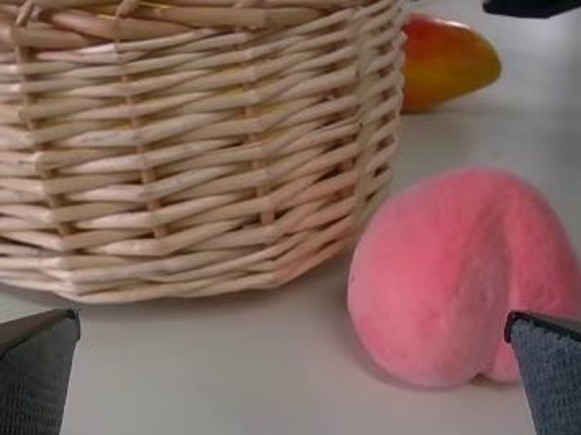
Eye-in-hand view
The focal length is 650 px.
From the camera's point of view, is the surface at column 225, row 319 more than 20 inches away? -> No
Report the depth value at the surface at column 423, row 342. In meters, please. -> 0.192 meters
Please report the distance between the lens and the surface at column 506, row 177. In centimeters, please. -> 19.2 centimeters
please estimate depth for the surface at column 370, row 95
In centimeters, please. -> 22.9 centimeters
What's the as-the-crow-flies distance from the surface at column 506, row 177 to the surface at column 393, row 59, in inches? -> 2.8 inches
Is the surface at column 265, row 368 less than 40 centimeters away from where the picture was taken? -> Yes
